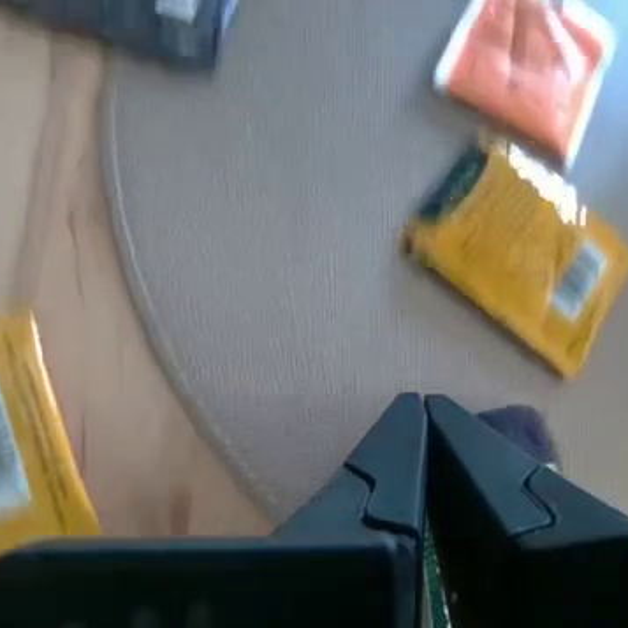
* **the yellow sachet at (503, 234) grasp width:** 0.073 m.
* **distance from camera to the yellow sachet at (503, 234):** 0.197 m.
